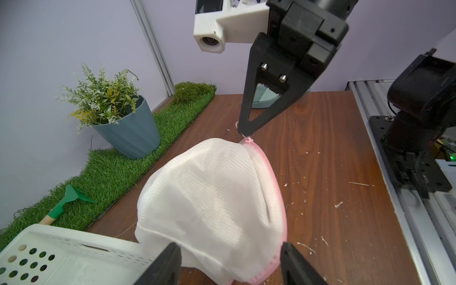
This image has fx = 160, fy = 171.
Distance between end-effector fingertips and the fabric near column 211, row 197?
Answer: 55 mm
